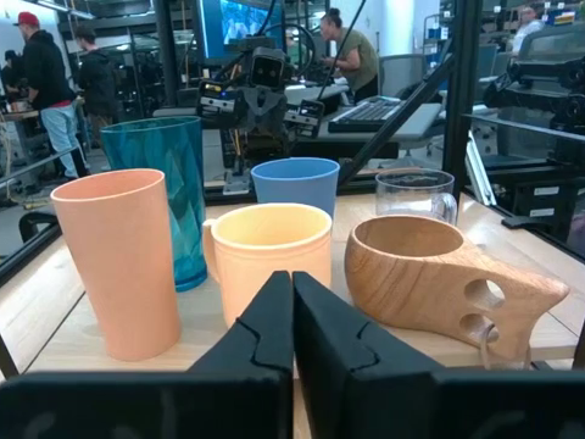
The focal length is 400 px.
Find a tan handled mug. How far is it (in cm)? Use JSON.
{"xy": [418, 272], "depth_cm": 26.6}
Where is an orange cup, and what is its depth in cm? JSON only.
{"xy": [112, 203], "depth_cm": 24.1}
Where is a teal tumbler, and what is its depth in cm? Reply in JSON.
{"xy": [156, 144], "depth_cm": 32.0}
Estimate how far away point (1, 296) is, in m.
0.49
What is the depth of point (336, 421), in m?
0.07
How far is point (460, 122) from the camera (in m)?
0.69
